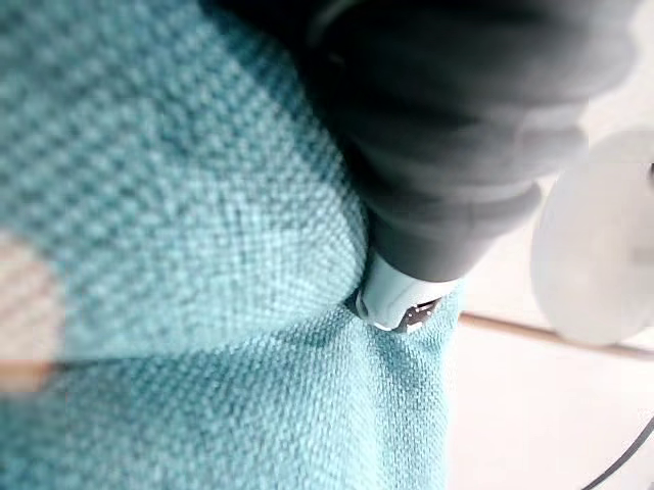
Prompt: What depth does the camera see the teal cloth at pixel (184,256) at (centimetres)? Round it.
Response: about 6 centimetres

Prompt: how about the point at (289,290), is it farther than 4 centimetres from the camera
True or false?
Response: true

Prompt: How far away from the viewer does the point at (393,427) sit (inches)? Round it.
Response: about 4 inches

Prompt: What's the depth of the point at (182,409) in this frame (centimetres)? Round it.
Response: about 6 centimetres

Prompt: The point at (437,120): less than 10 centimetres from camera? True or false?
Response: true

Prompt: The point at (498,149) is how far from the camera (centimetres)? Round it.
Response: about 6 centimetres

